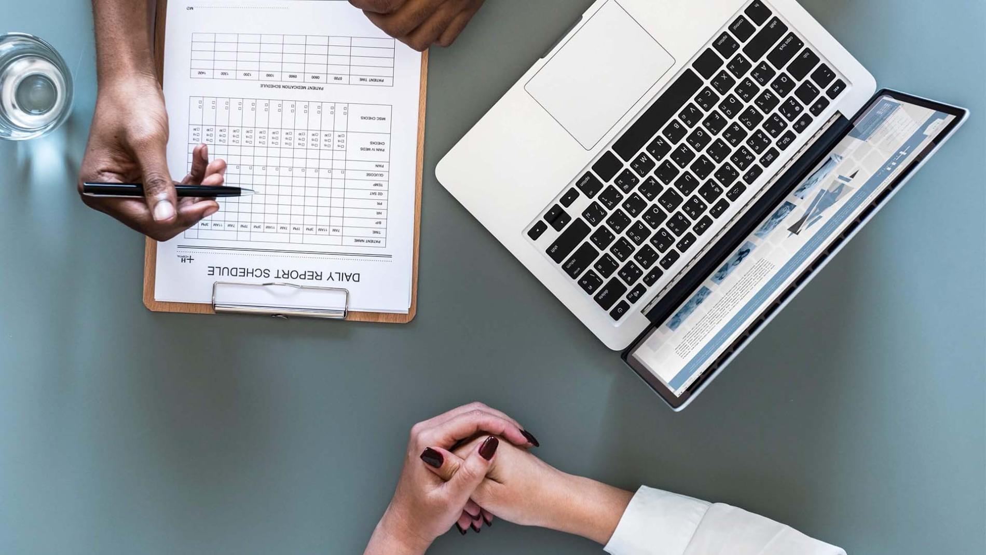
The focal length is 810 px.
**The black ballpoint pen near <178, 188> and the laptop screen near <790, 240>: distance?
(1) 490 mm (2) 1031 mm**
1

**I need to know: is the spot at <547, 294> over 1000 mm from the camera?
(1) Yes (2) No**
2

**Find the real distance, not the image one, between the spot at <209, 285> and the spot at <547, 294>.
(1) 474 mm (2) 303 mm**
2

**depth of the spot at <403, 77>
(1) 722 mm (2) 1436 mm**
1

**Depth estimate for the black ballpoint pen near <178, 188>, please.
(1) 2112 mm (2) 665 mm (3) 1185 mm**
2

